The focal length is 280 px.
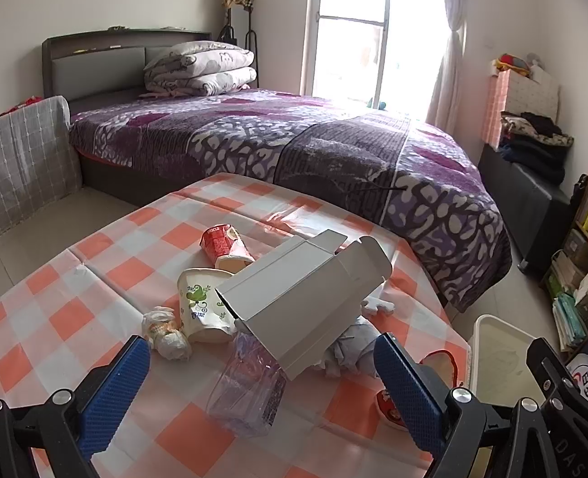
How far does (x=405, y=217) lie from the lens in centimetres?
54.9

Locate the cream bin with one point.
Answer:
(499, 360)

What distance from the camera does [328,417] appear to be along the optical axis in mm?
224

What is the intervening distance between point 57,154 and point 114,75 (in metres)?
0.784

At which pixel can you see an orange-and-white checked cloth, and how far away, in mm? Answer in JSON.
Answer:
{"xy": [55, 287], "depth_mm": 289}

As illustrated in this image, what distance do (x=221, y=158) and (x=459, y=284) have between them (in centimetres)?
63.1

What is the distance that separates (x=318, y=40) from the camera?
2199 mm

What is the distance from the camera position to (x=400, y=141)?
84.7cm

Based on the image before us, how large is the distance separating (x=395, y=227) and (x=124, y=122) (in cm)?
100.9

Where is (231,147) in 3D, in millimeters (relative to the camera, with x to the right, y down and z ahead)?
(-153, -236, 676)

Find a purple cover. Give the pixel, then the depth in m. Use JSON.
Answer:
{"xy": [290, 151], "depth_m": 0.627}

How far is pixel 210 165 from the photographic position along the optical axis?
709mm

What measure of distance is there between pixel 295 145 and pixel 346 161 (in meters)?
0.128

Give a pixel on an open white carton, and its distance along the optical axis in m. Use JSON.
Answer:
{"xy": [299, 296], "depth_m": 0.234}

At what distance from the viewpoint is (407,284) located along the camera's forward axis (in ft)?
1.333

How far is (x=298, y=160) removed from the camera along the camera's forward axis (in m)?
0.617

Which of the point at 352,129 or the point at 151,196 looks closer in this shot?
the point at 352,129

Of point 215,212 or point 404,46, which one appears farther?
point 404,46

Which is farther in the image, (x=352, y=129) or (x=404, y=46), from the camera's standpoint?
(x=404, y=46)

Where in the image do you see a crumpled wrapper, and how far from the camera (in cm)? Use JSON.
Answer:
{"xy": [168, 335], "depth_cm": 24.1}

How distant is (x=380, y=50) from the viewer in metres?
2.034

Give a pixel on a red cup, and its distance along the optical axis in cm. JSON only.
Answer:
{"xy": [222, 244], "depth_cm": 35.4}

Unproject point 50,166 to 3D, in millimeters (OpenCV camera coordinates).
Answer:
(-1123, -379, 906)
